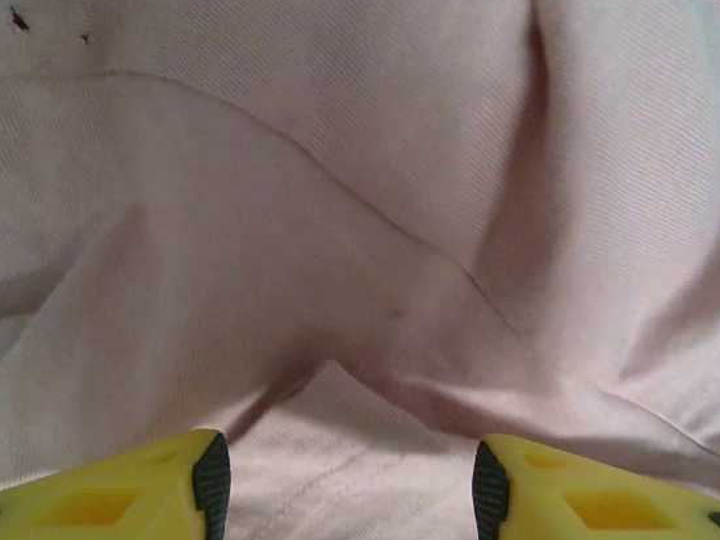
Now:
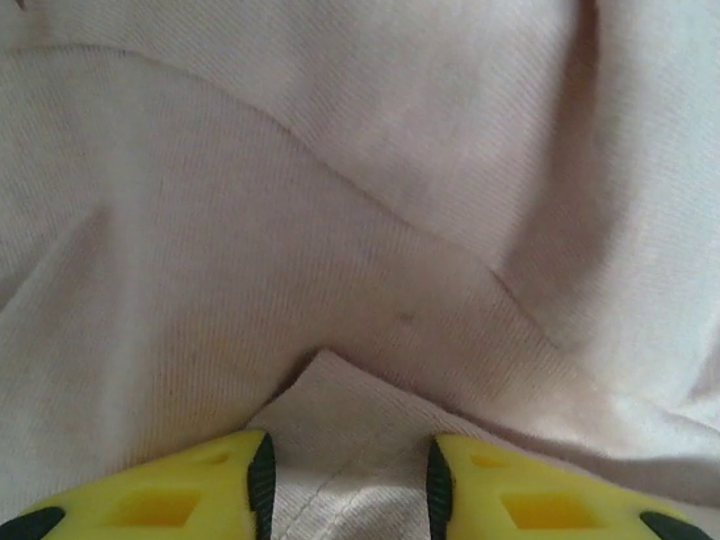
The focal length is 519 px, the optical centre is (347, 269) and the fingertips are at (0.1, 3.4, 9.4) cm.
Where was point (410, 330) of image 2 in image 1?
[399, 319]
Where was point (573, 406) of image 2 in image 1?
[528, 385]
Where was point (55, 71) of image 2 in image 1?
[106, 94]
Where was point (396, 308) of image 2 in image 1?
[388, 300]
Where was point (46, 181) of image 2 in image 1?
[92, 184]
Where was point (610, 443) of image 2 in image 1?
[557, 419]
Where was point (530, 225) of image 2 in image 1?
[494, 233]
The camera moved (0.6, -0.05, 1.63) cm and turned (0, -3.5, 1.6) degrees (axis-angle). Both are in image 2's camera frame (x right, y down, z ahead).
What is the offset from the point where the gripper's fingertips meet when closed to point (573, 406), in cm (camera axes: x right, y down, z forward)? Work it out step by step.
Match in image 1: (528, 385)
Lens distortion: small
Corrected for the turn = (528, 385) rotated by (0, 3.5, -1.6) degrees = (568, 382)
Parallax in y = 382 − 406 = -24 px
Pixels from centre = 382 − 269 = 113 px
Depth = (focal length × move down − pixels from centre × move ahead) ÷ parallax = (519 × (-0.05) − 113 × 1.63) ÷ (-24) = (-25.95 − 184.19) ÷ (-24) = -210.14 ÷ (-24) = 8.8 cm
Right of the camera = (x − centre x) × depth ÷ focal length = (573 − 347) × 8.8 ÷ 519 = 3.8 cm
Down from the camera = (y − centre y) × depth ÷ focal length = (406 − 269) × 8.8 ÷ 519 = 2.3 cm
From the fingertips = (right, down, depth) − fingertips = (3.8, 2.3, 8.8) − (0.1, 3.4, 9.4) = (3.7, -1.1, -0.6) cm
Between the fingers? maybe
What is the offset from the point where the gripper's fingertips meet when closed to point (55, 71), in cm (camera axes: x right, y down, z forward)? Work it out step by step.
Match in image 1: (106, 94)
Lens distortion: small
Corrected for the turn = (106, 94) rotated by (0, 3.5, -1.6) degrees = (139, 105)
Parallax in x = 139 − 55 = 84 px
Pixels from centre = 139 − 347 = -208 px
Depth = (focal length × move right − pixels from centre × move ahead) ÷ parallax = (519 × 0.6 − (-208) × 1.63) ÷ 84 = (311.4 − (-339.04)) ÷ 84 = 650.44 ÷ 84 = 7.7 cm
Right of the camera = (x − centre x) × depth ÷ focal length = (55 − 347) × 7.7 ÷ 519 = -4.3 cm
Down from the camera = (y − centre y) × depth ÷ focal length = (71 − 269) × 7.7 ÷ 519 = -2.9 cm
From the fingertips = (right, down, depth) − fingertips = (-4.3, -2.9, 7.7) − (0.1, 3.4, 9.4) = (-4.4, -6.3, -1.7) cm
Between the fingers? no
